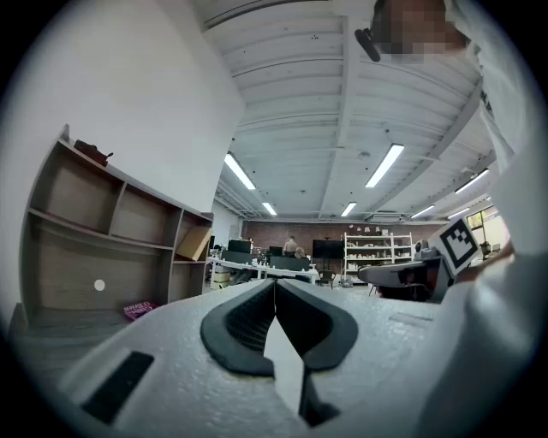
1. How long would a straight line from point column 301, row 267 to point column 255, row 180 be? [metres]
2.4 metres
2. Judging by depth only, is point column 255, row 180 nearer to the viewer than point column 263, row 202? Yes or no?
yes
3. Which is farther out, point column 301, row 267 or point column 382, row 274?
point column 301, row 267
